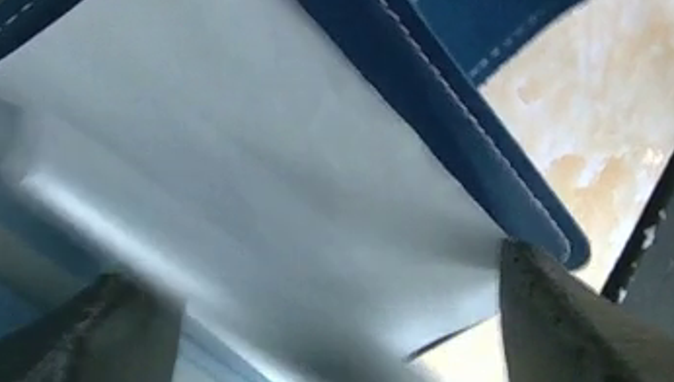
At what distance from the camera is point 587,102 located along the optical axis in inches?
10.26

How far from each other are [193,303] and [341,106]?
0.130 feet

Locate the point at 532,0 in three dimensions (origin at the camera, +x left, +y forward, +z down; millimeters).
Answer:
(-31, 131, -30)

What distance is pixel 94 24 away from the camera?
0.11m

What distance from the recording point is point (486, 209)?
0.14m

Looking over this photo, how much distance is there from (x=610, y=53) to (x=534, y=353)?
0.577 ft

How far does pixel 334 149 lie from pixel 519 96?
124mm

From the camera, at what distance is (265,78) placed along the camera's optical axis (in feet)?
0.40

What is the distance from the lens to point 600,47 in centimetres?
26.5

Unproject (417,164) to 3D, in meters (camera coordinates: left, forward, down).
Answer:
(-0.013, 0.132, -0.004)

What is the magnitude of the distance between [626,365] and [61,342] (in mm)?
63

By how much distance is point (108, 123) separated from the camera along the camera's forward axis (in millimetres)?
113

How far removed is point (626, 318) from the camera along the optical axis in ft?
0.35

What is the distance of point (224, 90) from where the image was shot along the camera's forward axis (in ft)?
0.39

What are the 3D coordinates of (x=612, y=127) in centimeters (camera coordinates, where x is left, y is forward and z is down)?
(-8.9, 27.1, -2.1)

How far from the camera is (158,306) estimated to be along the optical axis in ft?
0.42

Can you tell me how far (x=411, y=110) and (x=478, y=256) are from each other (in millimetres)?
30
